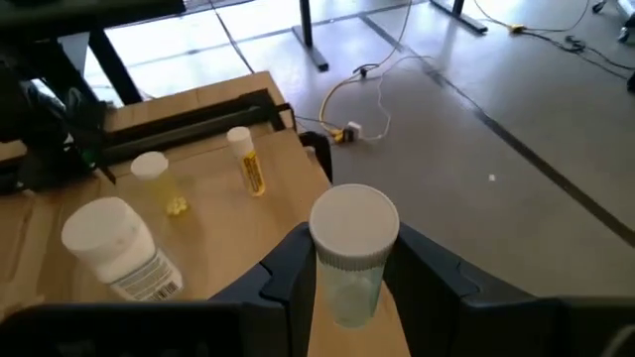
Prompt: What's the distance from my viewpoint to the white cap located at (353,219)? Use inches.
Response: 3.6 in

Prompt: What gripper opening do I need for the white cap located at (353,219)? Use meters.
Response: 0.025 m

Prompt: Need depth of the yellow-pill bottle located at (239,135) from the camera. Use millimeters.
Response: 260 mm

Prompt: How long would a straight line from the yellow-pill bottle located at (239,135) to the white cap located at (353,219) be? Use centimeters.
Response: 19.2 cm

